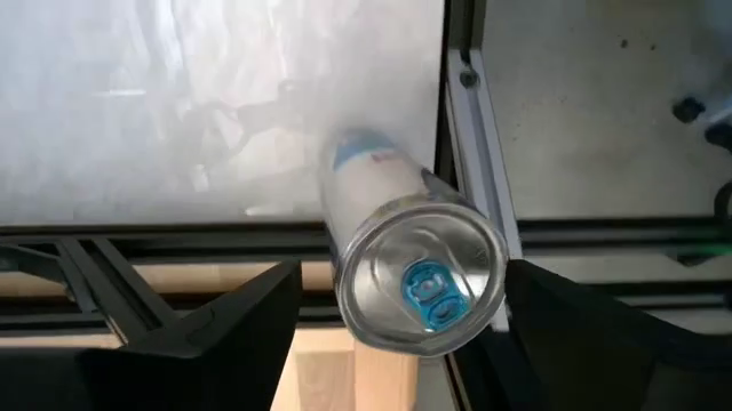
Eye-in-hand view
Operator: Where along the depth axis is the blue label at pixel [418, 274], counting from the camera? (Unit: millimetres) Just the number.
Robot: 123
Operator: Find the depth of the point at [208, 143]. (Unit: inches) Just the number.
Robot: 8.9
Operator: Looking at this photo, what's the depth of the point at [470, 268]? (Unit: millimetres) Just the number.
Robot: 123
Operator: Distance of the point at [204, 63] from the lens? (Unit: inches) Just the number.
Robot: 8.2
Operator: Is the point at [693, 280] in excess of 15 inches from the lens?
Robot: no
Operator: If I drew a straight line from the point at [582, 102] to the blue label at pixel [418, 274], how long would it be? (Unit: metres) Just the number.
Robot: 0.767
